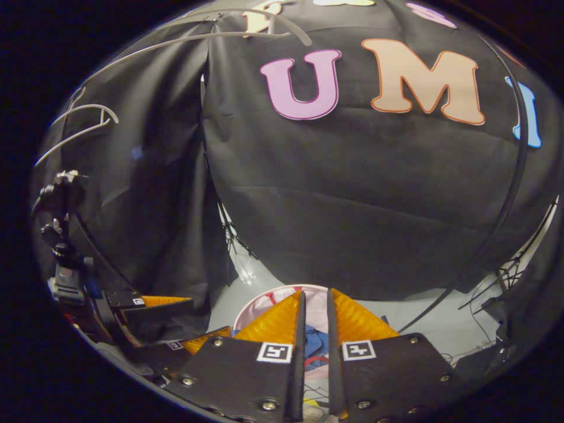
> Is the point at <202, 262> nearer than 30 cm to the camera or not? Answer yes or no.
No.
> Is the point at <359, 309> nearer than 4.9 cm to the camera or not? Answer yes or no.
No.
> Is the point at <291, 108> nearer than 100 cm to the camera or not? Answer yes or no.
Yes.
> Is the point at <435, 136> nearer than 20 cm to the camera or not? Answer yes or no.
No.
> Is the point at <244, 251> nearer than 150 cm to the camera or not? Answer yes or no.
Yes.
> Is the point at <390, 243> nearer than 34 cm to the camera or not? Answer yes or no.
No.
